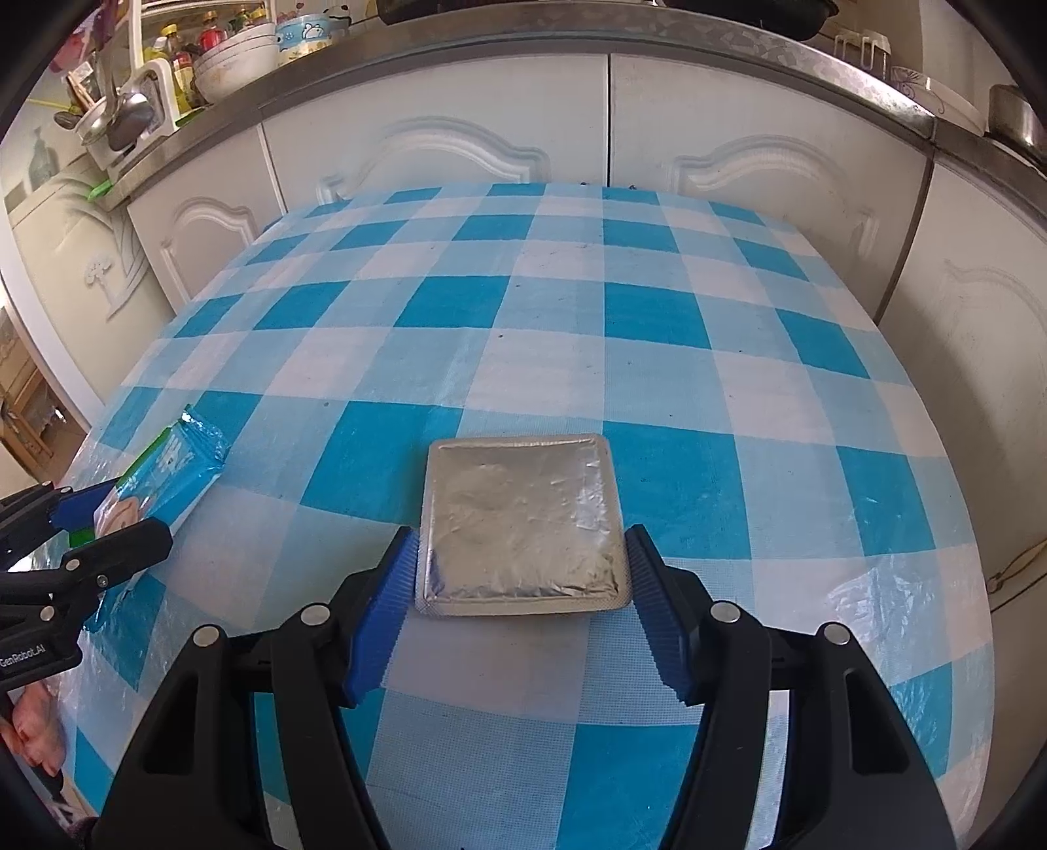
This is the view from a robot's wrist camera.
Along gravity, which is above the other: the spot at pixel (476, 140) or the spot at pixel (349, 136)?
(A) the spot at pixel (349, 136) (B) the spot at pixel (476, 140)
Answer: (A) the spot at pixel (349, 136)
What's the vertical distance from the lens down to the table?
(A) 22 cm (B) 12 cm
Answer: (B) 12 cm
